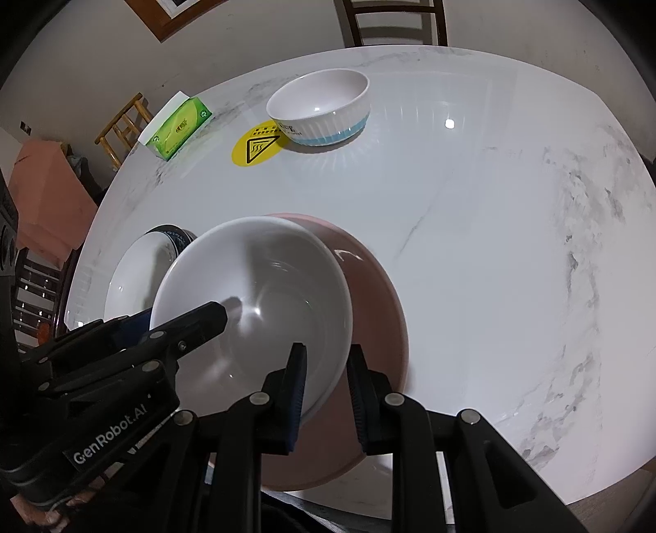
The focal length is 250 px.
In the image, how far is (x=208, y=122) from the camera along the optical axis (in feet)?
1.263

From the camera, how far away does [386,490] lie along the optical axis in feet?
0.459

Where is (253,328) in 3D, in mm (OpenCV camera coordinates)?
(-48, 31, 167)

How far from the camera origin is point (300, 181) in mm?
251

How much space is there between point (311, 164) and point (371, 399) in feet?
0.808

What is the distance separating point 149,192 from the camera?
0.367 m

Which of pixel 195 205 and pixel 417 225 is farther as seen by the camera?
pixel 195 205

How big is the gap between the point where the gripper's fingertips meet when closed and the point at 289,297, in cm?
4.9

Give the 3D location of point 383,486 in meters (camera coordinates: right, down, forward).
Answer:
(0.046, 0.155, 0.142)

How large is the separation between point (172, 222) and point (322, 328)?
288 millimetres

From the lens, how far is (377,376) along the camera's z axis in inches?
3.59

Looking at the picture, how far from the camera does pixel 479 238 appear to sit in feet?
0.585

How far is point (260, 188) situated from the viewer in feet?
0.870

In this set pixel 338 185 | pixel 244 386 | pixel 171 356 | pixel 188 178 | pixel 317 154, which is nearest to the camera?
pixel 171 356

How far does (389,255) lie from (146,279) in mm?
288

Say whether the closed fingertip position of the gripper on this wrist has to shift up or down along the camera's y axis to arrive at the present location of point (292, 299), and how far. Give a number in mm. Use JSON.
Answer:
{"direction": "up", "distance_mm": 26}

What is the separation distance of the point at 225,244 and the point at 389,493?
21.3cm

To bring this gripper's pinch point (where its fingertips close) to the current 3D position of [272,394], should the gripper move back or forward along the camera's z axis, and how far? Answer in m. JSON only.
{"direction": "back", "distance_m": 0.048}

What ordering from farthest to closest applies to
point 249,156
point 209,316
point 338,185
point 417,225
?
point 249,156, point 338,185, point 417,225, point 209,316

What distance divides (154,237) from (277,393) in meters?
0.263

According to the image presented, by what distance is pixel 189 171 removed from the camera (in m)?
0.336

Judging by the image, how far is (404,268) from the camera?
0.625ft

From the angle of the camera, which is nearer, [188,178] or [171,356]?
[171,356]

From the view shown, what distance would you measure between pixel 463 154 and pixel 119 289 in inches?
17.32

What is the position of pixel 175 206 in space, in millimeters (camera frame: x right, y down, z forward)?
(-220, -114, 314)

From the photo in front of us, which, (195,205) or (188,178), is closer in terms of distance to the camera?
(195,205)

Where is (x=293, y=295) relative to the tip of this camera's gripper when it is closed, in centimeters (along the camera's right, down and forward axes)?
(-2.1, -2.9, 3.1)
